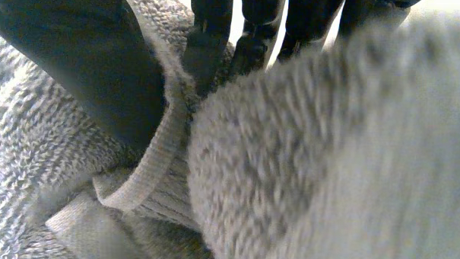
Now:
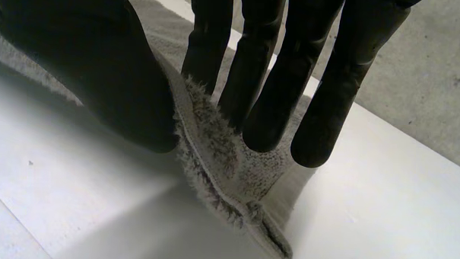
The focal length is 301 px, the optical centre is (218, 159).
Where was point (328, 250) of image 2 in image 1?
out of view
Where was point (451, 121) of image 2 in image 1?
out of view
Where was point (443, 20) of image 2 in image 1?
out of view
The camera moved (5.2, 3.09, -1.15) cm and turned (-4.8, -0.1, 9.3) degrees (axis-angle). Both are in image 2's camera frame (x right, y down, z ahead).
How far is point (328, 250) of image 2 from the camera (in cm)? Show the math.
In image 1: out of view, so can't triangulate
Estimated depth ~ 20.7 cm
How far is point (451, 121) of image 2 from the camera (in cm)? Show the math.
In image 1: out of view, so can't triangulate
Estimated depth ~ 47.7 cm
